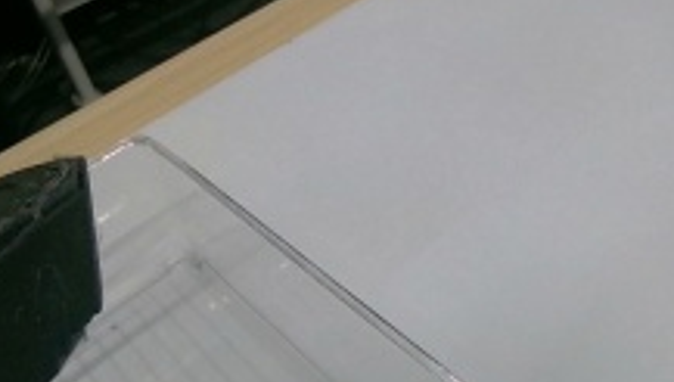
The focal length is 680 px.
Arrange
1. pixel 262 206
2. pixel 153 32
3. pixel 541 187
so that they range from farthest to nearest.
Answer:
pixel 153 32 → pixel 262 206 → pixel 541 187

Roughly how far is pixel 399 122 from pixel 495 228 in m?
0.105

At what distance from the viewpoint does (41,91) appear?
6.122 ft

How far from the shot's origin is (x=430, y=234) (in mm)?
338

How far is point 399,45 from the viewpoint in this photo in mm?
470

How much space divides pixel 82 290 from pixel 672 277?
0.907ft

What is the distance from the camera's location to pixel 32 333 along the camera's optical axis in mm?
73

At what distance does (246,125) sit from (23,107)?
5.251ft

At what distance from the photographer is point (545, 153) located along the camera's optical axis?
36.5 cm

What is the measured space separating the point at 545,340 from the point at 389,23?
0.288 meters

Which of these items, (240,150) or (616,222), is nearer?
(616,222)

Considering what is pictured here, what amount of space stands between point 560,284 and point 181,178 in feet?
0.573

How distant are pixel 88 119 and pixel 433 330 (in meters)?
0.335

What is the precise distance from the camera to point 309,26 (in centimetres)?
55.0

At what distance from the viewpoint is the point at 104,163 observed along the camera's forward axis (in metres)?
0.308

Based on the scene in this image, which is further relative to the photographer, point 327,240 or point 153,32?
point 153,32

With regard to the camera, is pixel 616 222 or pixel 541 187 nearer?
pixel 616 222

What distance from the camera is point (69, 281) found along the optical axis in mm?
80

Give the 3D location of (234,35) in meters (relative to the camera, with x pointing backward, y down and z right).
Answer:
(-0.563, -0.131, -0.086)

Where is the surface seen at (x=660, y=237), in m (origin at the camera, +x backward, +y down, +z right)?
(-0.309, 0.022, 0.151)

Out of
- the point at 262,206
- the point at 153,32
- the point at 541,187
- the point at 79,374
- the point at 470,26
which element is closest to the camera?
the point at 79,374

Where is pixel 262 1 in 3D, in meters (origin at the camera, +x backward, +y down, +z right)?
(-2.084, -0.595, -0.231)

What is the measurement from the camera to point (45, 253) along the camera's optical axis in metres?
0.075
